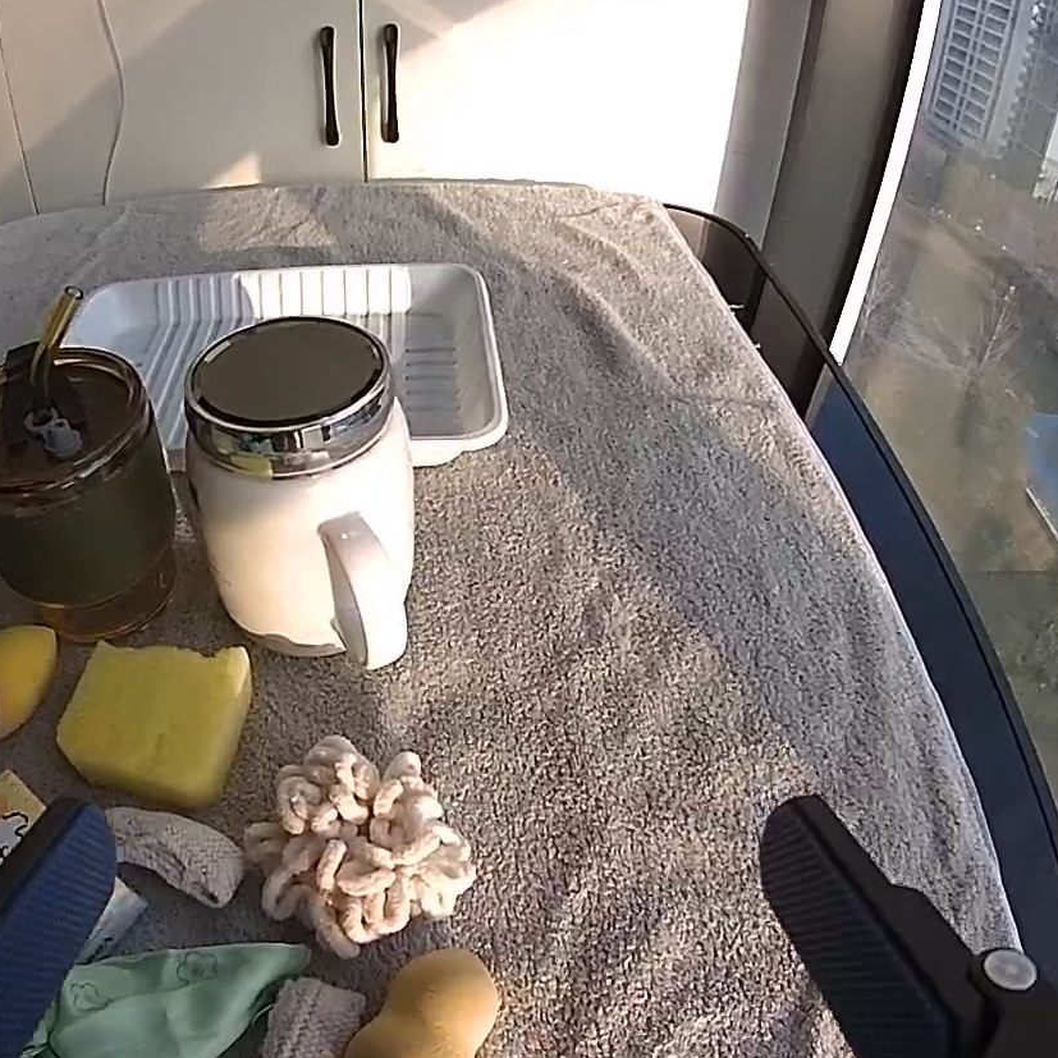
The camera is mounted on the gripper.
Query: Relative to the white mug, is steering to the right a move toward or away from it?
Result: away from
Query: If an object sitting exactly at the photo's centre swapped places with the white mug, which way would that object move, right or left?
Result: left
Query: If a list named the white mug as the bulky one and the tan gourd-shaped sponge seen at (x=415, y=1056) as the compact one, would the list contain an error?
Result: no
